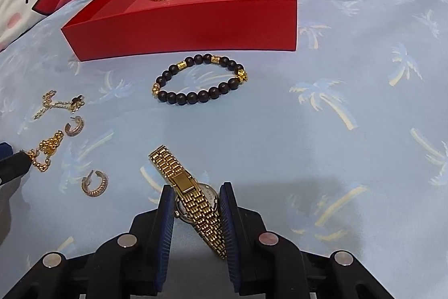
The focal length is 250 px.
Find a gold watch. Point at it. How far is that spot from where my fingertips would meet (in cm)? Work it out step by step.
Where the fingertips would meet: at (199, 200), depth ≈ 12.9 cm
Gold watch: at (204, 216), depth ≈ 12.0 cm
Ahead = object depth - fingertip depth = 12.0 - 12.9 = -0.9 cm
Right of the fingertips ≈ 0.2 cm
Down from the fingertips ≈ 0.6 cm
Distance = √(ahead² + right² + down²) = √((-0.9)² + 0.2² + 0.6²) = 1.1 cm
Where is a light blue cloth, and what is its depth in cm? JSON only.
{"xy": [373, 141], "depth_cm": 12.6}
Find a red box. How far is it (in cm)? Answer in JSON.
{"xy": [217, 12], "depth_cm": 18.5}
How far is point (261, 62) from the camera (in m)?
0.19
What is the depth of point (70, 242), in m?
0.13
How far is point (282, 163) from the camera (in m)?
0.13
